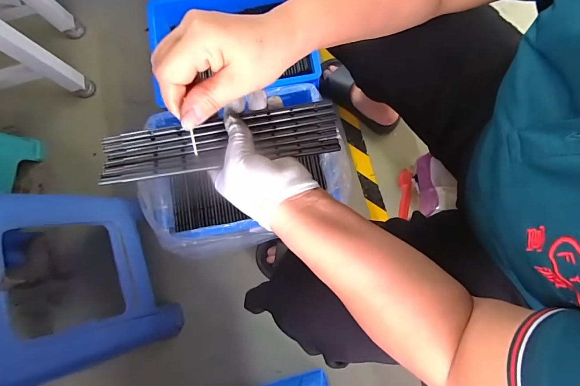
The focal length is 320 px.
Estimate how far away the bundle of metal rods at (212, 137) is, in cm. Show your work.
Edges: (104, 159), (335, 124)
Real size ≈ 23.0 cm
Apparent size = sqrt((335 - 104)^2 + (159 - 124)^2) = 234 px
Distance = focal length * real size / apparent size = 320 * 23.0 / 234 = 31.5 cm
